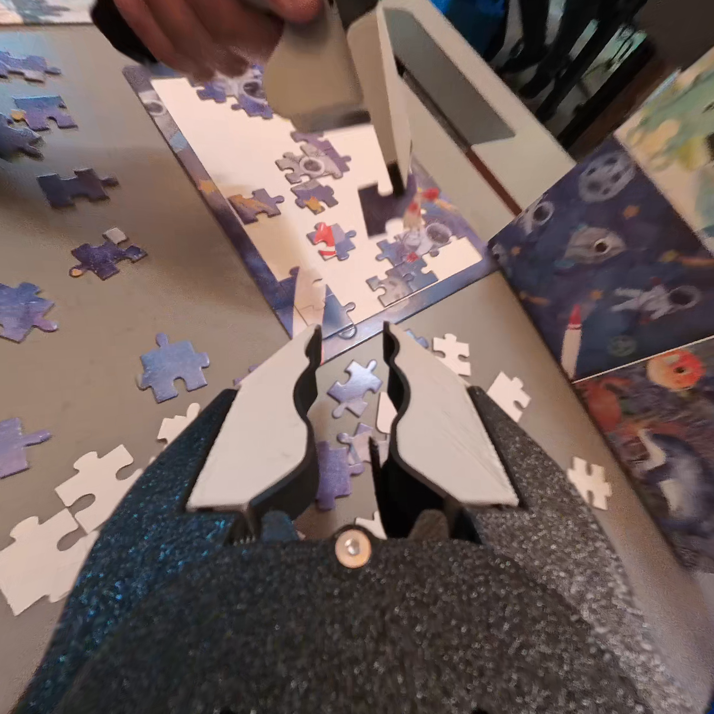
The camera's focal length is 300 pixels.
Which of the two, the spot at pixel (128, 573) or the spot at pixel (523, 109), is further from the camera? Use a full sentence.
Depth comparison of the spot at pixel (128, 573) and the spot at pixel (523, 109): the farther is the spot at pixel (523, 109).
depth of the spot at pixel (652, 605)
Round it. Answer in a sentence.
The camera's distance to the spot at pixel (652, 605) comes out to 20cm.
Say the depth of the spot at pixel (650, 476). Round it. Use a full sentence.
The camera is separated from the spot at pixel (650, 476) by 23cm.
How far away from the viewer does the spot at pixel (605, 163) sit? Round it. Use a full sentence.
Looking through the camera, the spot at pixel (605, 163) is about 21cm away.
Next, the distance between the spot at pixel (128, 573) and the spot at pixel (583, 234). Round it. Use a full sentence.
The actual distance between the spot at pixel (128, 573) and the spot at pixel (583, 234) is close to 31cm.
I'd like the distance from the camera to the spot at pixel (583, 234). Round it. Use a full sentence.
The spot at pixel (583, 234) lies at roughly 23cm from the camera.
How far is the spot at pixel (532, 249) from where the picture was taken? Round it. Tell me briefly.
The depth of the spot at pixel (532, 249) is 26cm.
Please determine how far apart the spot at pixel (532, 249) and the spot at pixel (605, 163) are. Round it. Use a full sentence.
The spot at pixel (532, 249) and the spot at pixel (605, 163) are 7cm apart.
